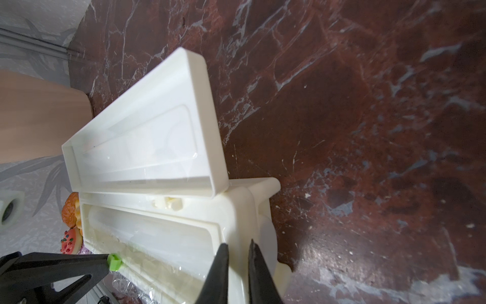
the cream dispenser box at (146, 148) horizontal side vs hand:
Left.
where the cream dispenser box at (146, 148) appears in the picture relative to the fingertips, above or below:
Above.
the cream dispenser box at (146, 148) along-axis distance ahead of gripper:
5.6 cm.
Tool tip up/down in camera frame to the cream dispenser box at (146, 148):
Up.
